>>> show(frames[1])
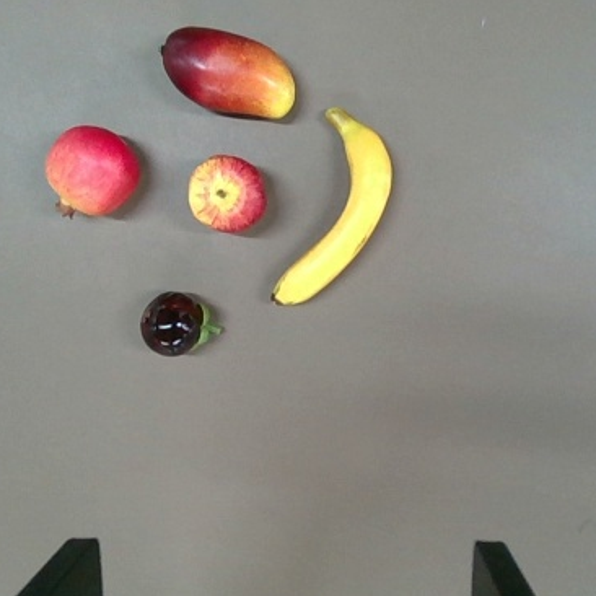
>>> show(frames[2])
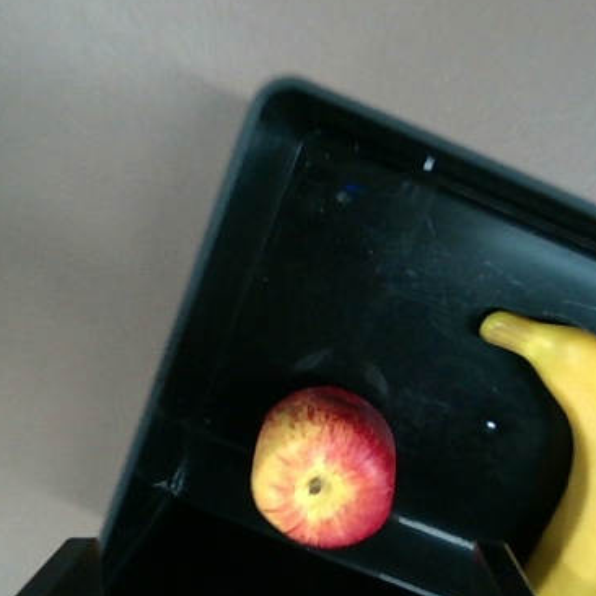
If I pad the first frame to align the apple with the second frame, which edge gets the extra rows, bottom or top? top
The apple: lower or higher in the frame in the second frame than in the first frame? lower
